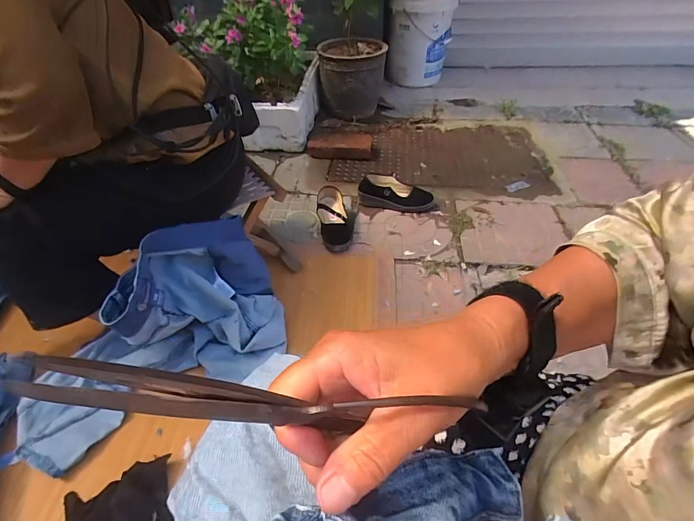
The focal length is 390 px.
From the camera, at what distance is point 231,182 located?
796 mm

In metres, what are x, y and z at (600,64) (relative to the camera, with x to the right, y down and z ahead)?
(1.307, -1.014, 2.095)

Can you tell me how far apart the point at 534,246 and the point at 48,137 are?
1.08 meters

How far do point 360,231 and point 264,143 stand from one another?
2.055ft

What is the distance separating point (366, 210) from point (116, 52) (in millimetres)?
793

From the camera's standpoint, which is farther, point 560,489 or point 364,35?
point 364,35

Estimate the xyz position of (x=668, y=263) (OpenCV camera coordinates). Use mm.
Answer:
(204, 2, 259)

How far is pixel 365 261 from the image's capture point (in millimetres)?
1072

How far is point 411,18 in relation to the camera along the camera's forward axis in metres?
1.73

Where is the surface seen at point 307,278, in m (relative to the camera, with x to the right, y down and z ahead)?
(-0.105, 0.047, 1.019)

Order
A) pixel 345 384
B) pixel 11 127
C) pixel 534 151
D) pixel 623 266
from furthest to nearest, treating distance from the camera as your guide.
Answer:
pixel 534 151 > pixel 11 127 > pixel 623 266 > pixel 345 384

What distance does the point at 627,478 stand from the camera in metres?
0.24

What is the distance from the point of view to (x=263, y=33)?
4.368 ft

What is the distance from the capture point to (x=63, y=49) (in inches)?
19.61

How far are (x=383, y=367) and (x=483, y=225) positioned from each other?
1.06 meters

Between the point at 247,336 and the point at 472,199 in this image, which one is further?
the point at 472,199

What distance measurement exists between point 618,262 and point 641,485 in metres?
0.13

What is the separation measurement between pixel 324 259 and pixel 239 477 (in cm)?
78.5

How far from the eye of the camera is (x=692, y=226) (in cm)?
25.1

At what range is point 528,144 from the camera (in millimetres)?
1524

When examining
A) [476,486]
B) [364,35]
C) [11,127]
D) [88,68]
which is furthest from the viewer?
[364,35]

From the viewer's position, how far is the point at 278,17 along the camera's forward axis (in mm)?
1420
